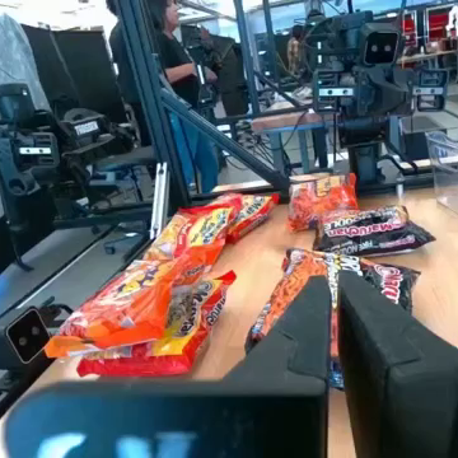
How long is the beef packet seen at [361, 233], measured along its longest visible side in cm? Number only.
13.0

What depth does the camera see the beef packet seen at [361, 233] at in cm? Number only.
50.9

